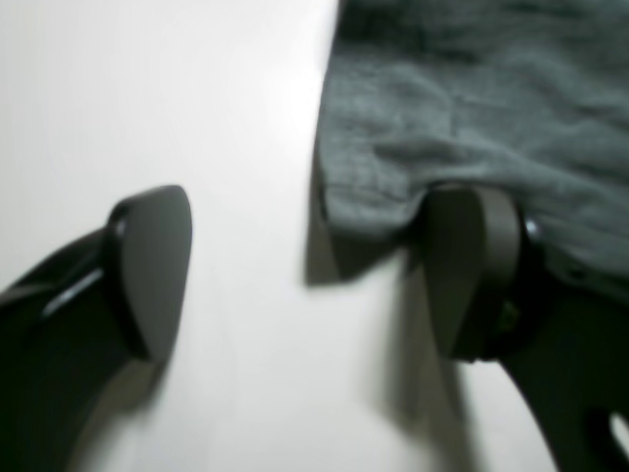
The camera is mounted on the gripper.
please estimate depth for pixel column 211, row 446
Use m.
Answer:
0.098 m
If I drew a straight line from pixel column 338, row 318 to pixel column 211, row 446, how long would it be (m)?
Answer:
0.042 m
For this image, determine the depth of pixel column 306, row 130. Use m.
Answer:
0.114 m
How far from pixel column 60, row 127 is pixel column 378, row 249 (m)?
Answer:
0.089 m
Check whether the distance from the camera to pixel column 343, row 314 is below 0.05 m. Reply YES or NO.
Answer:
NO
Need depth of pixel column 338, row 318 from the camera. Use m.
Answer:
0.105 m
